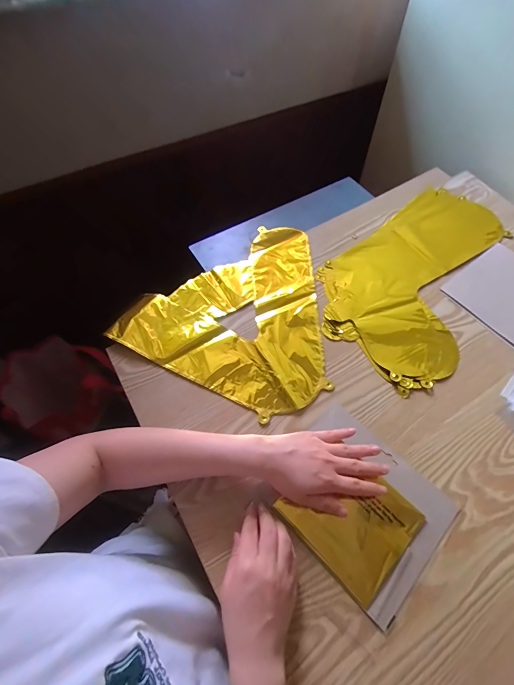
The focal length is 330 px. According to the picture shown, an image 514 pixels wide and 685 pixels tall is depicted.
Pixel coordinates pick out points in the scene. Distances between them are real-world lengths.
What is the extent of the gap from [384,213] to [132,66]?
1.862 feet

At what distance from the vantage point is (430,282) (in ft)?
1.901

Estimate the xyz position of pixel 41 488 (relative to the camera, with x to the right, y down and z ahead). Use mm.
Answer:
(-184, 125, 285)

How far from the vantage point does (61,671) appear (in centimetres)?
19.7

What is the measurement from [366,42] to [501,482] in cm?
107.0

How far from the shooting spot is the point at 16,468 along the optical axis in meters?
0.284

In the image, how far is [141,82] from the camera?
69.6cm

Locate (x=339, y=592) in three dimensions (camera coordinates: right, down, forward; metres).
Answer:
(0.092, 0.279, 0.369)

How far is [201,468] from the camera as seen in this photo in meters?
0.381

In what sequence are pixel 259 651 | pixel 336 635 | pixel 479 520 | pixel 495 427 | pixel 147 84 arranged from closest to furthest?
pixel 259 651
pixel 336 635
pixel 479 520
pixel 495 427
pixel 147 84

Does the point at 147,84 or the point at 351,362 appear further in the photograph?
the point at 147,84

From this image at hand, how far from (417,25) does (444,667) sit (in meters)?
1.155

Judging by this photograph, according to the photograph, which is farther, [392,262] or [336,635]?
[392,262]

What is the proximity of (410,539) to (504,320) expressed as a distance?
14.94 inches

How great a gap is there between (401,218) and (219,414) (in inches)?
20.24

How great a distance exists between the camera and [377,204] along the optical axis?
677 mm

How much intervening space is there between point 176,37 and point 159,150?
0.223 metres

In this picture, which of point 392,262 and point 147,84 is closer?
point 392,262

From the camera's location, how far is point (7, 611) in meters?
0.199

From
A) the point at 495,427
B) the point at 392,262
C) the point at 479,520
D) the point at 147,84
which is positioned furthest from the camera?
the point at 147,84

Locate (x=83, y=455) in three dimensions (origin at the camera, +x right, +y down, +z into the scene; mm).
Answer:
(-188, 122, 361)

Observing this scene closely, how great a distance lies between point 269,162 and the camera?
3.413 feet

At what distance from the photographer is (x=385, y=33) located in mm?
885
